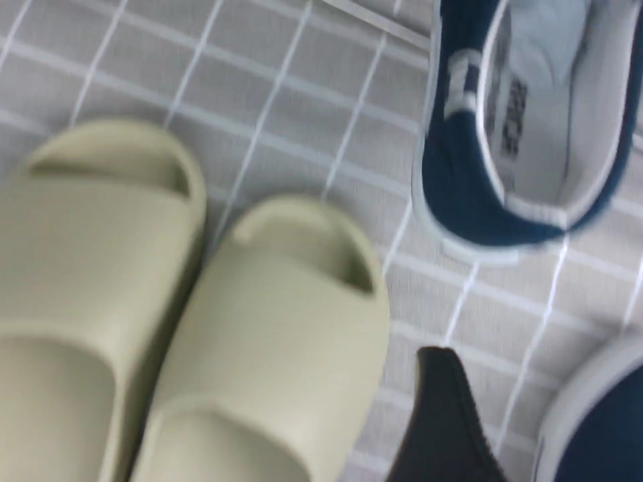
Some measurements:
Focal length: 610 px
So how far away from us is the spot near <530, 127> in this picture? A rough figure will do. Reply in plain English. The depth at the spot near <530, 127> is 24 centimetres.
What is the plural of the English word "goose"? The plural of "goose" is "geese".
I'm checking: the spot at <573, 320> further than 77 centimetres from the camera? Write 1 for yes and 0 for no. 0
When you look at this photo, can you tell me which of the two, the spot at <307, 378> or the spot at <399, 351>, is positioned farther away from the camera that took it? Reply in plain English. Of the two, the spot at <307, 378> and the spot at <399, 351>, the farther is the spot at <399, 351>.
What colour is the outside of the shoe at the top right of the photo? The outside of that shoe is mostly navy blue.
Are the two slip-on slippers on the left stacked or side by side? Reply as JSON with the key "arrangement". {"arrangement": "side by side"}
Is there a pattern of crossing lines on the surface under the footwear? Yes, there is.
